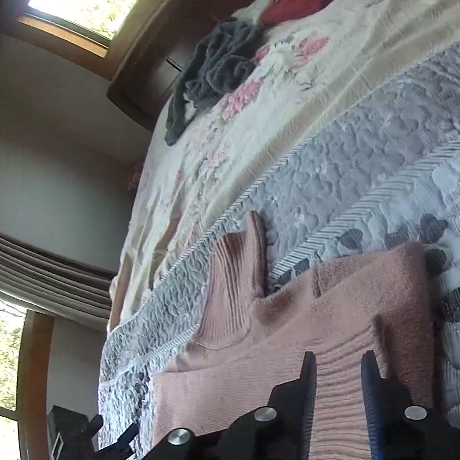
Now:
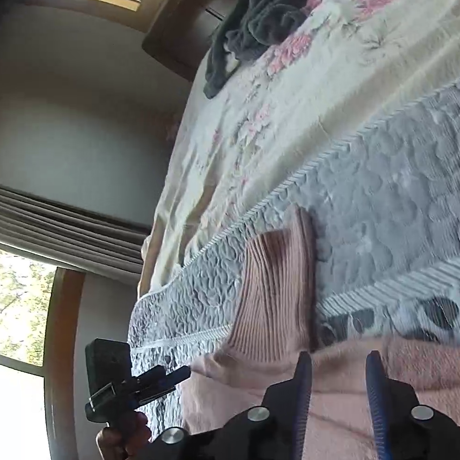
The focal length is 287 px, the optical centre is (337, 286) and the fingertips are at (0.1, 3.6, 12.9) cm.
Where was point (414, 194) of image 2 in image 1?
[329, 176]
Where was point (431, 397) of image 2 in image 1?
[347, 281]
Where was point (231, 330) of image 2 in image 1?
[200, 324]
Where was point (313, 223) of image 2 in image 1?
[263, 222]
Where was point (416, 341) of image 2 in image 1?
[335, 259]
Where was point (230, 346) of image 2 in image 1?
[199, 335]
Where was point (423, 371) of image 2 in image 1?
[342, 273]
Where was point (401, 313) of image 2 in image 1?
[326, 251]
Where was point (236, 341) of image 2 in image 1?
[204, 330]
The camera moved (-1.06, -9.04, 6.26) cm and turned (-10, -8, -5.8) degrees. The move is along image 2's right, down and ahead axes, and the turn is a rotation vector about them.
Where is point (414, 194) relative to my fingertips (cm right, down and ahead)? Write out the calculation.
Match in image 1: (329, 176)
Lens distortion: small
Corrected for the turn = (329, 176) rotated by (10, 8, 5.8) degrees = (385, 114)
Disparity in y = 114 - 194 = -80 px
Pixels from centre = 114 - 286 = -172 px
Depth = (focal length * move down - pixels from centre * move ahead) / disparity = (287 * (-9.04) - (-172) * 6.26) / (-80) = (-2594.48 - (-1076.72)) / (-80) = -1517.76 / (-80) = 19.0 cm
Right of the camera ≈ 5.4 cm
Down from the camera ≈ -6.5 cm
From the fingertips = (right, down, depth) - fingertips = (5.4, -6.5, 19.0) - (0.1, 3.6, 12.9) = (5.3, -10.1, 6.1) cm
If I closed now, would that point be between the fingertips? no
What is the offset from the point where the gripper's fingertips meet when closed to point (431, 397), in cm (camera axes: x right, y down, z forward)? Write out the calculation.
Match in image 1: (347, 281)
Lens distortion: significant, but it mostly cancels in the depth
Corrected for the turn = (347, 281) rotated by (10, 8, 5.8) degrees = (391, 233)
Disparity in y = 233 - 397 = -164 px
Pixels from centre = 233 - 286 = -53 px
Depth = (focal length * move down - pixels from centre * move ahead) / disparity = (287 * (-9.04) - (-53) * 6.26) / (-164) = (-2594.48 - (-331.78)) / (-164) = -2262.7 / (-164) = 13.8 cm
Right of the camera ≈ 5.0 cm
Down from the camera ≈ 5.9 cm
From the fingertips = (right, down, depth) - fingertips = (5.0, 5.9, 13.8) - (0.1, 3.6, 12.9) = (4.9, 2.3, 0.9) cm
If I closed now, would that point be between the fingertips? no
